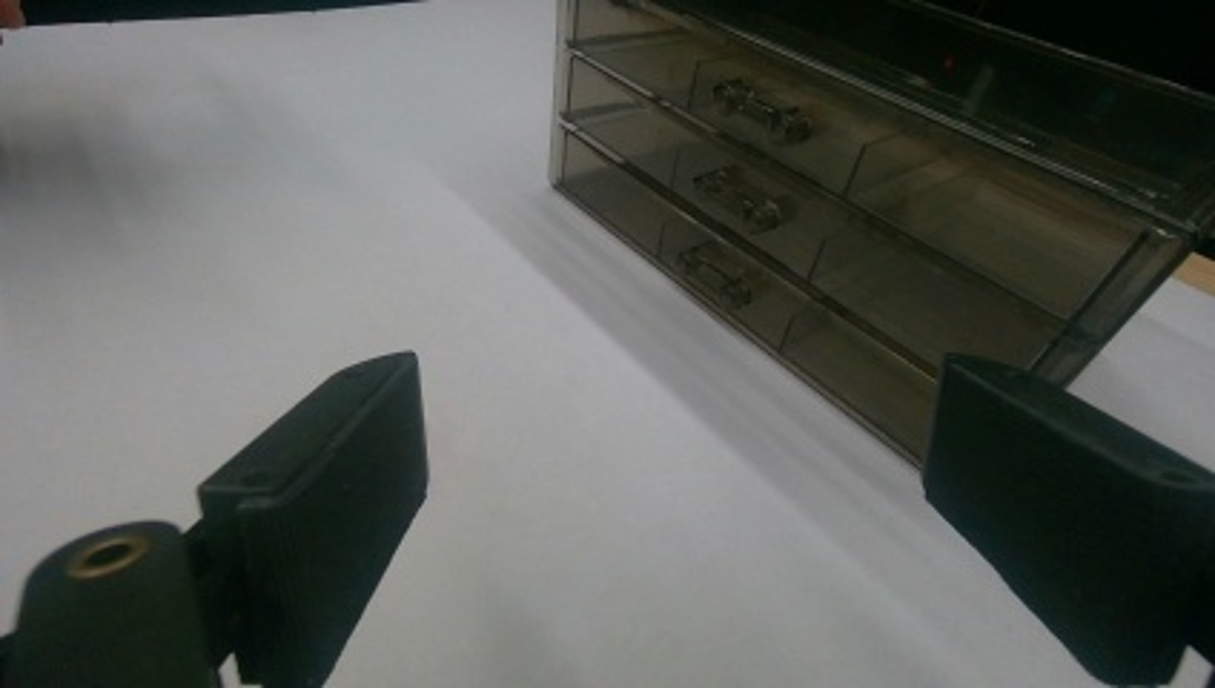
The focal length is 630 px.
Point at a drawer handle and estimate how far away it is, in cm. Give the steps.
Pixel: (740, 196)
Endpoints: (706, 172), (780, 222)
Apparent size = sqrt((780 - 706)**2 + (222 - 172)**2) = 89 px
True size ~ 3.4 cm
Depth = focal length * true size / apparent size = 630 * 3.4 / 89 = 24.1 cm
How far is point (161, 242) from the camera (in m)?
0.256
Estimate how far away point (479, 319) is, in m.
0.242
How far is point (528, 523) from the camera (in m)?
0.180
